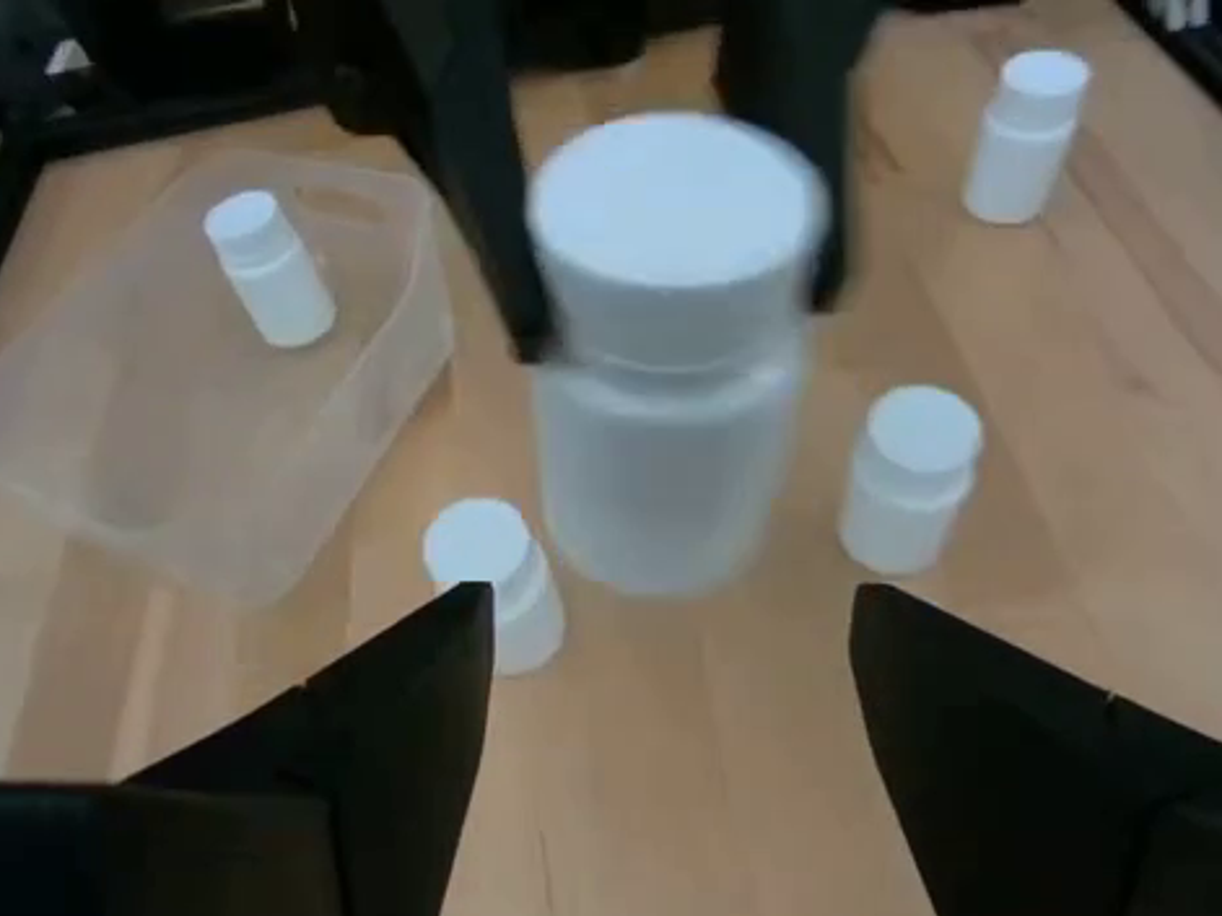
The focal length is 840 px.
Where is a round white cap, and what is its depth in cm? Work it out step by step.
Location: (1044, 76)
Edges: (1027, 130), (1053, 51)
Size in the image = √((1053 − 1027)² + (130 − 51)²) = 83 px
Real size ≈ 3.7 cm
Distance from the camera = focal length × real size / size in the image = 840 × 3.7 / 83 = 37.4 cm
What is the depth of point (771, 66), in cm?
11.9
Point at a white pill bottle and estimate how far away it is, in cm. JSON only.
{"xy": [675, 198], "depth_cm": 10.8}
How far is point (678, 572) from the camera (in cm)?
13.9
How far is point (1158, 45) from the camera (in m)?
0.484
